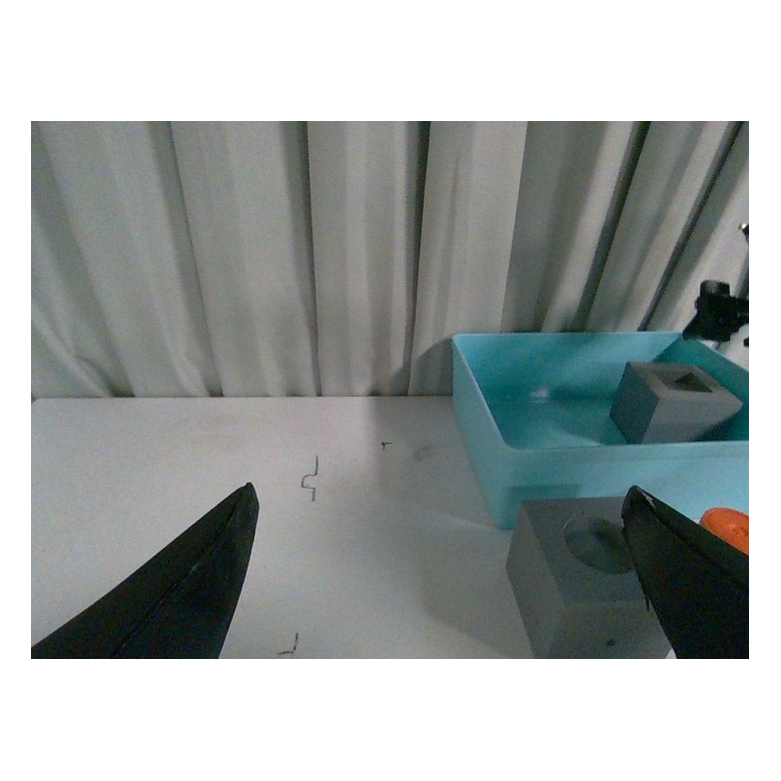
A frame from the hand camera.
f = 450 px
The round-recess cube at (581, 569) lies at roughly 0.287 m from the camera.
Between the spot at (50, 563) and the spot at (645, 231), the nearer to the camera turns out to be the spot at (50, 563).
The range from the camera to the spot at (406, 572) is 0.389 m.
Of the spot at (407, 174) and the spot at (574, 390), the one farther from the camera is the spot at (574, 390).
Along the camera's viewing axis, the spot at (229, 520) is 0.085 m out.
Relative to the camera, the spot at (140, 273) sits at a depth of 0.511 m.
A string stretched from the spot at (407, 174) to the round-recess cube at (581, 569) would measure 0.408 m.
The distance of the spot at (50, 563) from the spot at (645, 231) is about 0.692 m.
